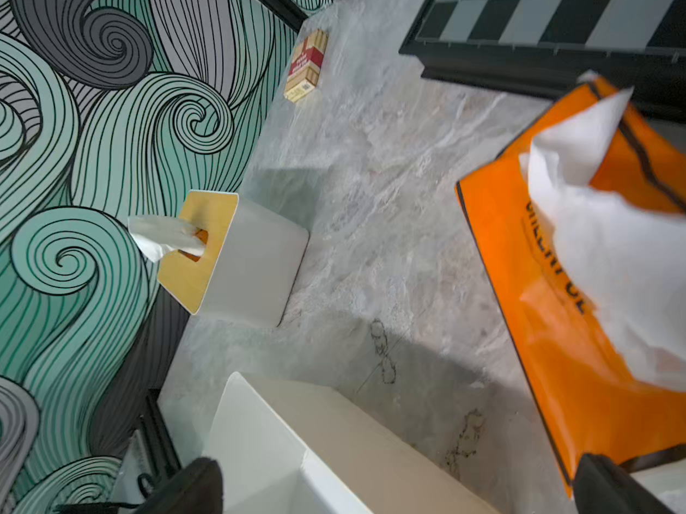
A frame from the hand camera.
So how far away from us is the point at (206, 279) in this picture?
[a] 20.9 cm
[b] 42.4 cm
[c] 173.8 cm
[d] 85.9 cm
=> [b]
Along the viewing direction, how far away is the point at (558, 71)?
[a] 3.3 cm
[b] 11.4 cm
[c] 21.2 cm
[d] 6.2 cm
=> [c]
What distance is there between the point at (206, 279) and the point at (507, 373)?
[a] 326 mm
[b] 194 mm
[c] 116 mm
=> [a]
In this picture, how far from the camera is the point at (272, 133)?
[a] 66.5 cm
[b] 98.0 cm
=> [a]
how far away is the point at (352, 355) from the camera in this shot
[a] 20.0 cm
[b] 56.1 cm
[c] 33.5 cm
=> [c]
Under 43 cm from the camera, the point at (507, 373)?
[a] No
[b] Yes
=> [b]
